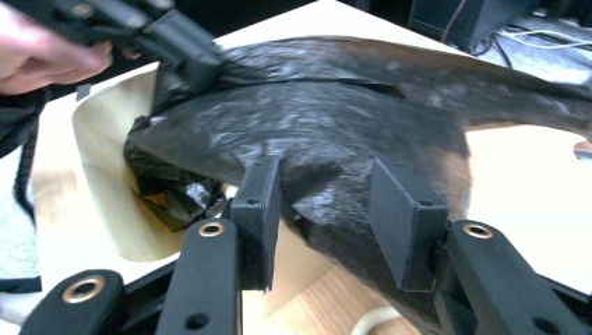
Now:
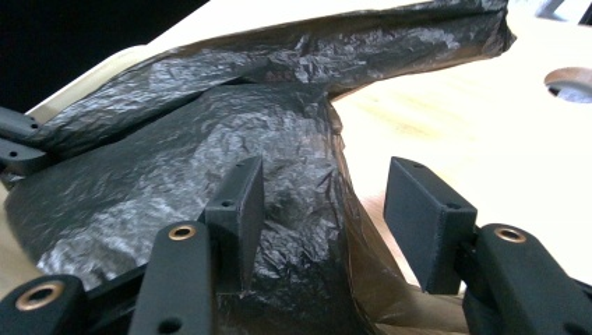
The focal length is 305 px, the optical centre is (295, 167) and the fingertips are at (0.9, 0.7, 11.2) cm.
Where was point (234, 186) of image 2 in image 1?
[400, 139]
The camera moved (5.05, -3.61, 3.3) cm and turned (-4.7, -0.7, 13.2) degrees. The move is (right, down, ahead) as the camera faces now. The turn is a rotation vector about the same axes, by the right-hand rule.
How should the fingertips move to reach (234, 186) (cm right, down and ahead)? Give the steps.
Match in image 1: (400, 139)
Lens distortion: small
Without the rotation = (400, 139) rotated by (4.7, 0.7, -13.2) degrees = (393, 89)
Parallax in x = 393 - 234 = 159 px
Pixels from centre = 393 - 295 = 98 px
Depth = (focal length * move right - pixels from centre * move ahead) / parallax = (305 * 5.05 - 98 * 3.3) / 159 = (1540.25 - 323.4) / 159 = 1216.85 / 159 = 7.7 cm
Right of the camera = (x - centre x) * depth / focal length = (234 - 295) * 7.7 / 305 = -1.5 cm
Down from the camera = (y - centre y) * depth / focal length = (186 - 167) * 7.7 / 305 = 0.5 cm
From the fingertips = (right, down, depth) - fingertips = (-1.5, 0.5, 7.7) - (0.9, 0.7, 11.2) = (-2.4, -0.2, -3.5) cm
Between the fingers? maybe
